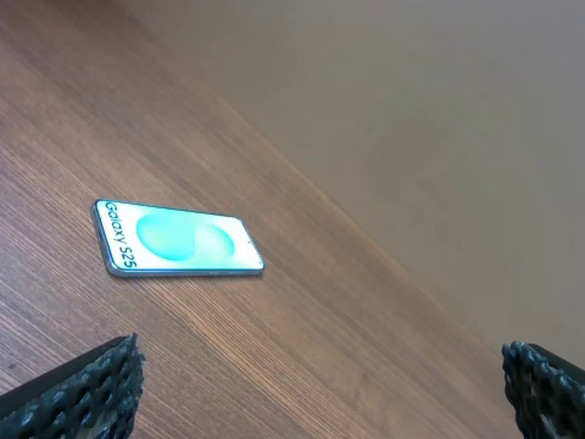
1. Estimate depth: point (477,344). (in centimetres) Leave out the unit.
61.5
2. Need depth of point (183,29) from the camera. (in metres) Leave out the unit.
0.613
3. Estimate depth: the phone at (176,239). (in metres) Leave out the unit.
0.338
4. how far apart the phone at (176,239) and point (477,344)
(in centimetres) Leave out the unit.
51.9
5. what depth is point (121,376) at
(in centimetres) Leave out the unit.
9.0
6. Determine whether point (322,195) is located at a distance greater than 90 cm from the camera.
Nope
